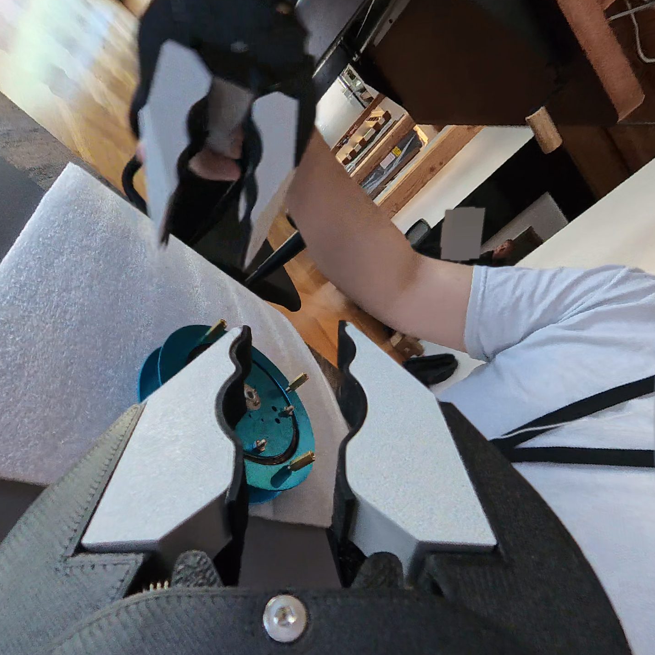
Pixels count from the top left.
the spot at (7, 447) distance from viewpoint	134 millimeters
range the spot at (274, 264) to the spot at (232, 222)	382 millimeters
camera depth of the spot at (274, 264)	1024 millimeters
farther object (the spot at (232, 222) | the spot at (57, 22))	The spot at (57, 22)
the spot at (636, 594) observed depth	258 millimeters
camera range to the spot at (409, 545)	61 millimeters
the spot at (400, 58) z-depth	1129 millimeters
